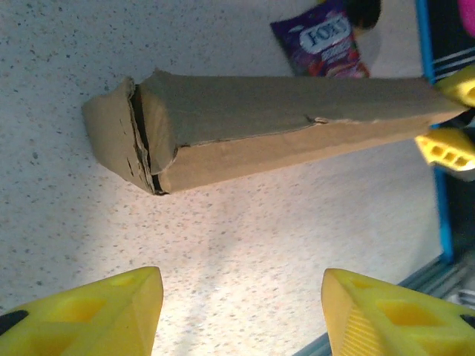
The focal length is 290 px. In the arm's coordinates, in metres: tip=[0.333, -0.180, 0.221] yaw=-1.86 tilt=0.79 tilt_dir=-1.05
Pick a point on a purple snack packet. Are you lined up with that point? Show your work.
Purple snack packet: pixel (326, 41)
Going straight down, the gripper lands at: (113, 228)
Error right in the picture ≈ 0.261 m
Error up in the picture ≈ 0.245 m
Picture right, in the arm's axes = (cos(yaw), sin(yaw)) = (cos(-1.86), sin(-1.86)) = (-0.285, -0.958)
Picture up, in the arm's axes = (-sin(yaw), cos(yaw)) = (0.958, -0.285)
Move = error right * picture right + error up * picture up = 0.261 * (-0.285, -0.958) + 0.245 * (0.958, -0.285) = (0.160, -0.320) m
Goal = tip + move = (0.333, -0.180) + (0.160, -0.320) = (0.493, -0.500) m
Length of the move = sqrt(0.160^2 + (-0.320)^2) = 0.358 m
Lined up (within 0.02 m)? 0.358 >= 0.02, so no
